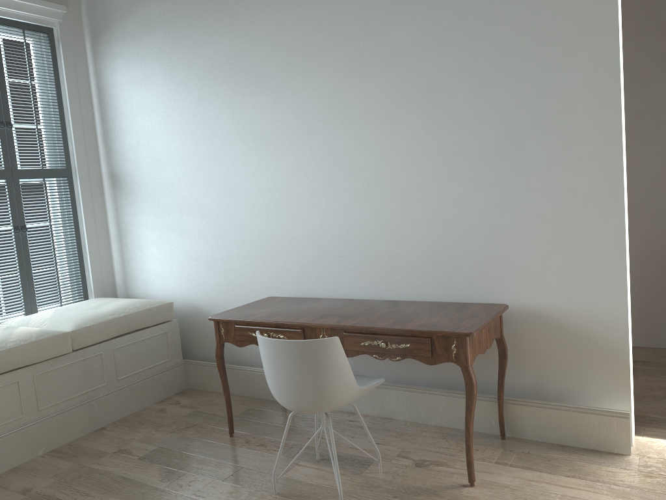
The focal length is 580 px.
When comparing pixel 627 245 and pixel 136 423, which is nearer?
pixel 627 245

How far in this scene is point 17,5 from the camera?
3.79 meters

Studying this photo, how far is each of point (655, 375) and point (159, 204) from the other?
3367 mm

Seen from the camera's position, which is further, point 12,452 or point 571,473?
point 12,452

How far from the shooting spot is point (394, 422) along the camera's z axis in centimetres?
310

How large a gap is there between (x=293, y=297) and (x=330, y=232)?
0.45 metres

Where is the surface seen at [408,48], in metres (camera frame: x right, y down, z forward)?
(0.38, -1.02, 2.92)

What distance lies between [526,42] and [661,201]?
1.89m

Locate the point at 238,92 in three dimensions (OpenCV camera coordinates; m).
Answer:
(-0.58, -0.96, 3.52)

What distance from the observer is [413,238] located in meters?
3.04

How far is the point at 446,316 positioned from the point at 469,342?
270 mm

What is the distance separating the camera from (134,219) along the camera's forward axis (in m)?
4.17

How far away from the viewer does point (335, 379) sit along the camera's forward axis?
2.25 metres

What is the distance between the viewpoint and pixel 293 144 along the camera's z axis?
3.36 m

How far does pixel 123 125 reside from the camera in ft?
13.4

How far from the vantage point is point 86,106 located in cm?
421

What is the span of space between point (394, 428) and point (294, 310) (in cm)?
81

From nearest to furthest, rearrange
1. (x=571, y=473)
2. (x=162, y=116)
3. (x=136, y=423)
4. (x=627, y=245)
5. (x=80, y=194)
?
(x=571, y=473)
(x=627, y=245)
(x=136, y=423)
(x=162, y=116)
(x=80, y=194)

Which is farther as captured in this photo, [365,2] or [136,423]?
[136,423]

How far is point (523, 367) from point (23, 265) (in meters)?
3.15

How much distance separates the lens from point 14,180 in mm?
3741

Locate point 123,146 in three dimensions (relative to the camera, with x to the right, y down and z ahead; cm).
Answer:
(-150, -74, 413)

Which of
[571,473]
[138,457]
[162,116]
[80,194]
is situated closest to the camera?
[571,473]
